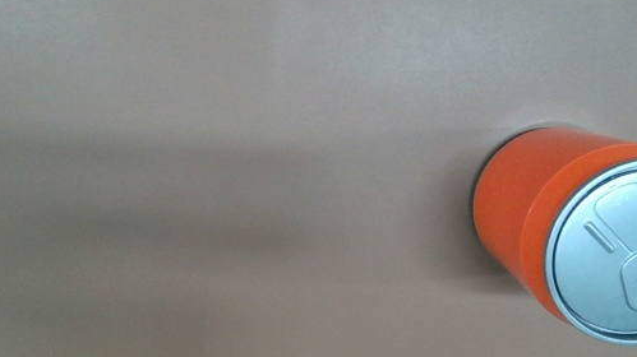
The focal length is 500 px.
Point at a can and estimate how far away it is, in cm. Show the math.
Location: (609, 227)
Opposite edges: (582, 330), (623, 141)
Apparent size = √((623 − 582)² + (330 − 141)²) = 193 px
Real size ≈ 16.9 cm
Depth = focal length × real size ÷ apparent size = 500 × 16.9 ÷ 193 = 43.8 cm
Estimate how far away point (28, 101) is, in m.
0.598
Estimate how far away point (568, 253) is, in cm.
41.2
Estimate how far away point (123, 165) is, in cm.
61.4
